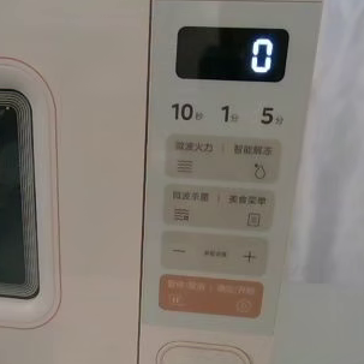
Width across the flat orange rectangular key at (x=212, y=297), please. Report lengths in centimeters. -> 2.2 centimeters
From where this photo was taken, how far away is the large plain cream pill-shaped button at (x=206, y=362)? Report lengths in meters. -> 0.289 meters
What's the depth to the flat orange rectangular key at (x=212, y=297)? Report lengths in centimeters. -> 27.3 centimeters
